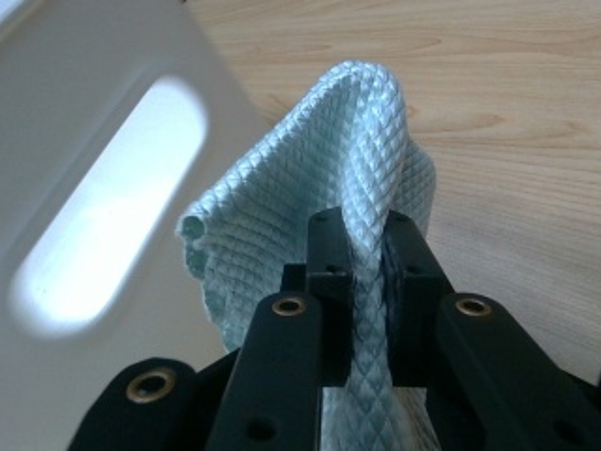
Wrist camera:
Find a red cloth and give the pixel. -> I can't find the red cloth in this picture.
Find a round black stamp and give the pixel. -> The camera can't see the round black stamp from here.
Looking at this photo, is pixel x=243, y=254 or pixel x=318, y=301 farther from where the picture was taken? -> Pixel x=243, y=254
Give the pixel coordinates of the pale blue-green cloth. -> x=333, y=188
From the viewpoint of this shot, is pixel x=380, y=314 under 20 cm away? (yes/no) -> Yes
